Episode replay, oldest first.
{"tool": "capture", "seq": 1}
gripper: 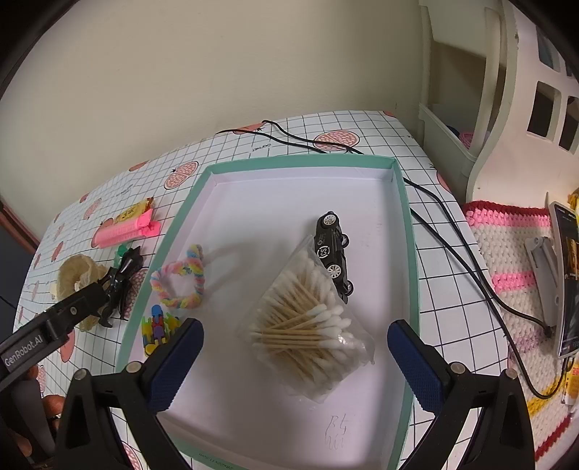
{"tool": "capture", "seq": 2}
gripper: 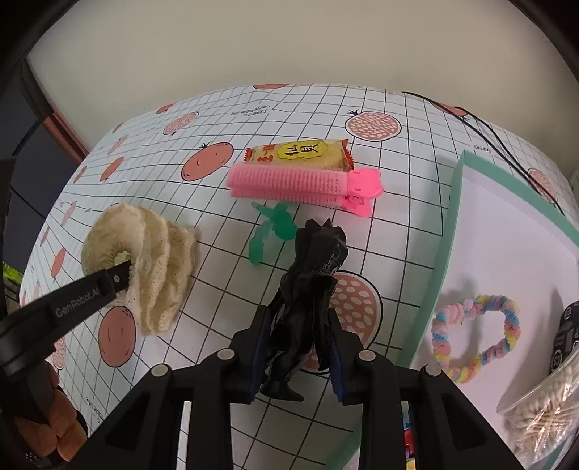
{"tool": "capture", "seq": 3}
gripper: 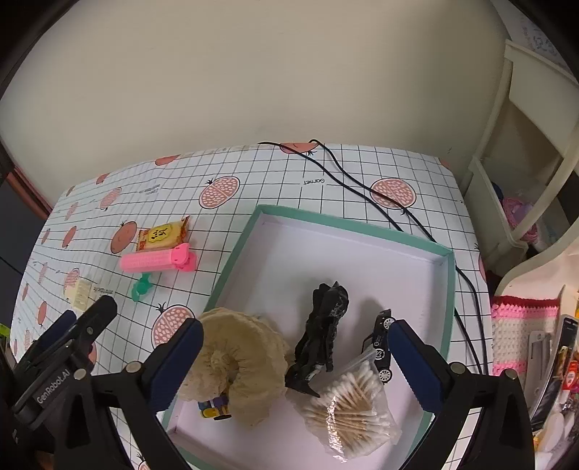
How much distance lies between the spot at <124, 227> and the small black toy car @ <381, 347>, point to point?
43.8 centimetres.
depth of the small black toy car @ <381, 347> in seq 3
16.1 centimetres.
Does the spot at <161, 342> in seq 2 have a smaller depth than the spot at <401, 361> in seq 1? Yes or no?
No.
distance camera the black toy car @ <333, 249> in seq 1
15.7 centimetres.
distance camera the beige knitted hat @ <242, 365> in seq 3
13.8 centimetres.
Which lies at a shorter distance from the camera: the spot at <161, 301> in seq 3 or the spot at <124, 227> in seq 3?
The spot at <161, 301> in seq 3.
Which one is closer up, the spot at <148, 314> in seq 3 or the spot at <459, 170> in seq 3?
The spot at <148, 314> in seq 3.
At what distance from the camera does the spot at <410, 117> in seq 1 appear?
37.4 centimetres.
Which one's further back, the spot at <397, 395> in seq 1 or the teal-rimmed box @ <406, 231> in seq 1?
The teal-rimmed box @ <406, 231> in seq 1.
